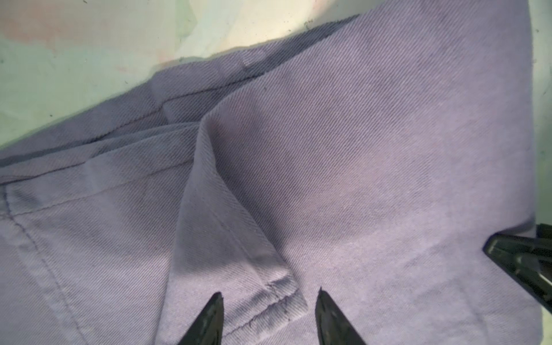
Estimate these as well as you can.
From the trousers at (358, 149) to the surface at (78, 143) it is 16.5 cm.
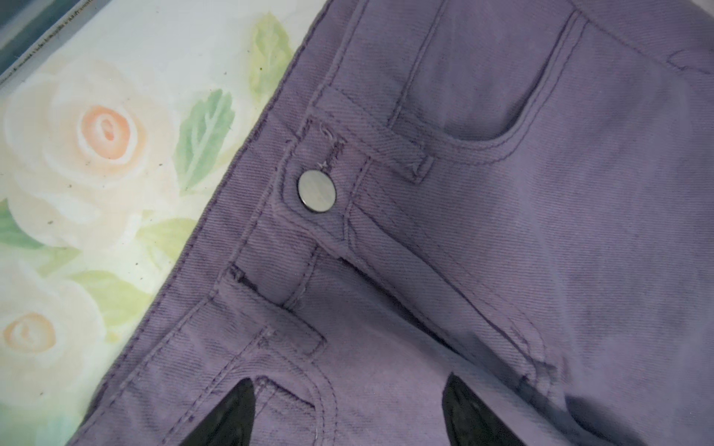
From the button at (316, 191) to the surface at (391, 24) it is 8.6 cm.
